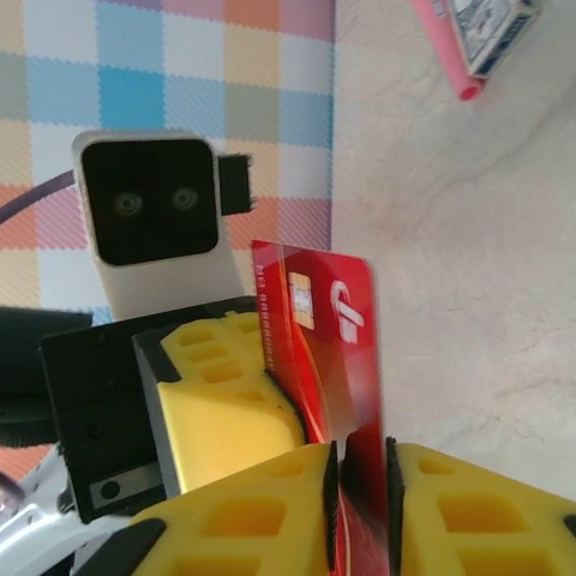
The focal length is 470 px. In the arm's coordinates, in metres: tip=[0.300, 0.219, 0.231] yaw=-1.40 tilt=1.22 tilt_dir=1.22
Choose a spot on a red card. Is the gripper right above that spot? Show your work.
Red card: at (329, 337)
Going straight down, the gripper lands: right of the image
Gap right in the image ≈ 0.002 m
Gap up in the image ≈ 0.026 m
Image right, in the arm's axes = (cos(yaw), sin(yaw)) = (cos(-1.40), sin(-1.40)) = (0.170, -0.985)
Image up, in the arm's axes = (-sin(yaw), cos(yaw)) = (0.985, 0.170)
Move = gap right · image right + gap up · image up = 0.002 · (0.170, -0.985) + 0.026 · (0.985, 0.170) = (0.026, 0.002) m
Target = tip + move = (0.300, 0.219) + (0.026, 0.002) = (0.326, 0.221) m
Distance to move = √(0.026² + 0.002²) = 0.026 m
Lined up (within 0.02 m)? 0.026 ≥ 0.02, so no
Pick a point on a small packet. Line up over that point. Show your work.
Small packet: at (491, 18)
Going straight down, the gripper lands: right of the image
Gap right in the image ≈ -0.199 m
Gap up in the image ≈ 0.248 m
Image right, in the arm's axes = (cos(yaw), sin(yaw)) = (cos(-1.40), sin(-1.40)) = (0.170, -0.985)
Image up, in the arm's axes = (-sin(yaw), cos(yaw)) = (0.985, 0.170)
Move = gap right · image right + gap up · image up = -0.199 · (0.170, -0.985) + 0.248 · (0.985, 0.170) = (0.210, 0.238) m
Target = tip + move = (0.300, 0.219) + (0.210, 0.238) = (0.510, 0.457) m
Distance to move = √(0.210² + 0.238²) = 0.317 m
Already lined up (within 0.02 m)? 0.317 ≥ 0.02, so no
